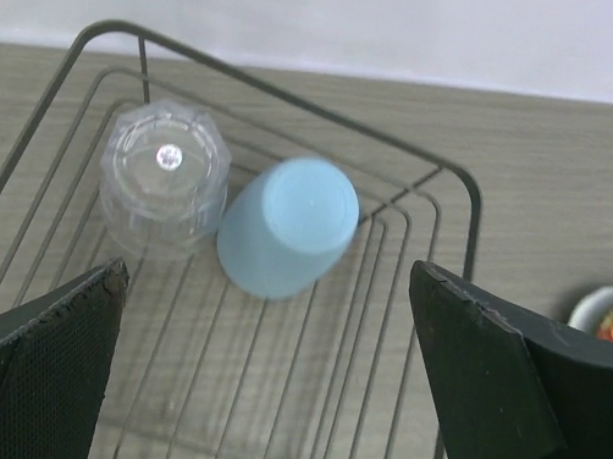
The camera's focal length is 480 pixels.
- relative depth point (266, 234) wrt point (551, 455): 165 mm
- point (255, 453) depth: 330 mm
- more distant of point (97, 302) / point (197, 195): point (197, 195)
